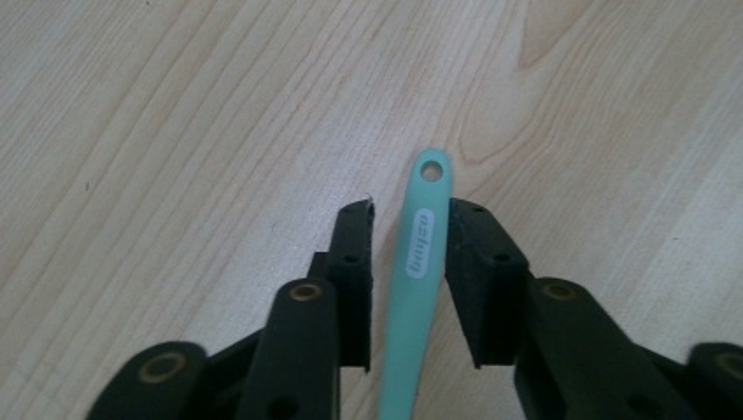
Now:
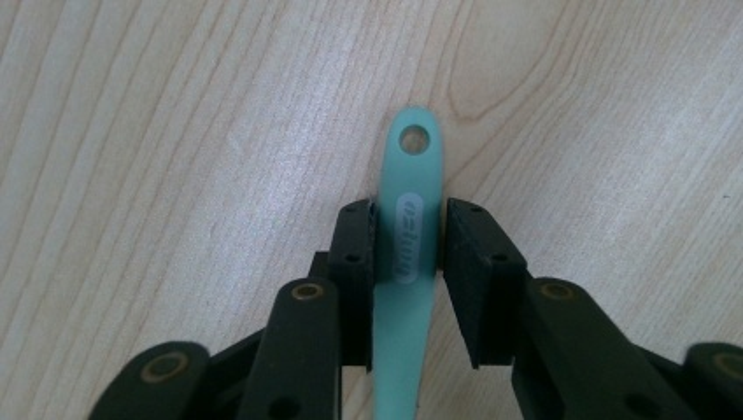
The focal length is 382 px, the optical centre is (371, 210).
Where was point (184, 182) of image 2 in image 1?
[259, 189]
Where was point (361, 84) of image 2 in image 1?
[396, 131]
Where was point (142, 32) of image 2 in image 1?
[249, 84]
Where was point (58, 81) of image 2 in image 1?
[186, 112]
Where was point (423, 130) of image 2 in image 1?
[438, 165]
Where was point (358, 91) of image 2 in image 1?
[393, 136]
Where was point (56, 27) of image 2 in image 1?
[194, 77]
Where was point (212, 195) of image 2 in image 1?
[277, 200]
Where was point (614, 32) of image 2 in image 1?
[582, 110]
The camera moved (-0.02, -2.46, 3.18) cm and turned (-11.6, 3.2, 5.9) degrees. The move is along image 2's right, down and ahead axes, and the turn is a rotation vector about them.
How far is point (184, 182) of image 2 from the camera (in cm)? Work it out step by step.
Same point in image 1: (259, 189)
Lens distortion: small
Without the rotation = (259, 189) rotated by (11.6, -3.2, -5.9) degrees = (226, 122)
Parallax in y = 122 - 182 = -60 px
Pixels from centre = 122 - 210 = -88 px
Depth = (focal length * move down - pixels from centre * move ahead) / parallax = (382 * (-2.46) - (-88) * 3.18) / (-60) = (-939.72 - (-279.84)) / (-60) = -659.88 / (-60) = 11.0 cm
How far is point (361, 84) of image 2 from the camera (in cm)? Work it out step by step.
Same point in image 1: (396, 131)
Lens distortion: small
Without the rotation = (396, 131) rotated by (11.6, -3.2, -5.9) degrees = (363, 45)
Parallax in y = 45 - 84 = -39 px
Pixels from centre = 45 - 210 = -165 px
Depth = (focal length * move down - pixels from centre * move ahead) / parallax = (382 * (-2.46) - (-165) * 3.18) / (-39) = (-939.72 - (-524.7)) / (-39) = -415.02 / (-39) = 10.6 cm
